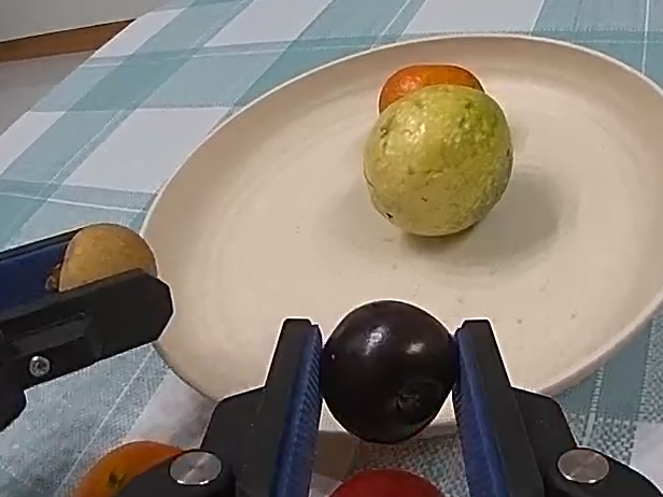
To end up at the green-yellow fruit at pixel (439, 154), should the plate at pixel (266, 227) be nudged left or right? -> right
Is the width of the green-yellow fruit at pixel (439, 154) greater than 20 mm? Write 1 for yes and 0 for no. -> 1
